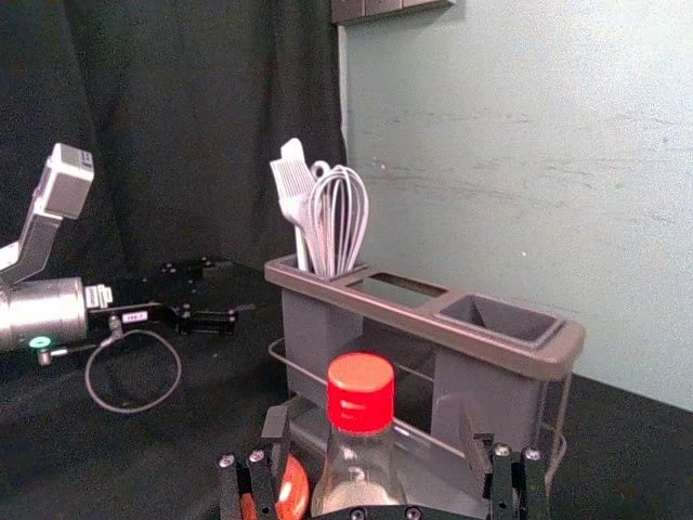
Question: How far does the dark curtain at x=207, y=120 lie from the point of view of this shot (centimetres)? Roughly is fine. Reply in plain English.
Answer: I'd say 82 cm.

Question: Estimate the camera's range to point x=282, y=29. I need it in centimetres. Roughly is fine. Reply in plain English.
Answer: 84 cm, roughly.

Question: Give the depth of the bottle at x=360, y=434 relative to the camera. I need it in centimetres. Roughly is fine. Reply in plain English.
Answer: Depth: 18 cm.

Question: Between point x=42, y=167 and point x=17, y=426, which is further from where the shot was taken? Reply in plain English.
Answer: I think point x=42, y=167.

Question: Which is the far one, point x=234, y=284 or point x=314, y=112? Reply in plain English.
Answer: My answer is point x=314, y=112.

